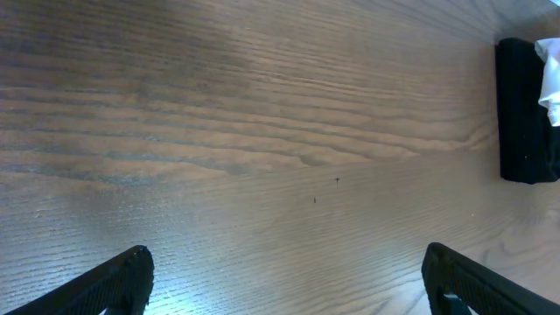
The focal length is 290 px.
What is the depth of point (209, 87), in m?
0.249
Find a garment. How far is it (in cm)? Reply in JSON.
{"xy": [529, 138], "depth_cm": 50.4}
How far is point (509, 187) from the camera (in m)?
0.558
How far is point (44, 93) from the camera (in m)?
0.189
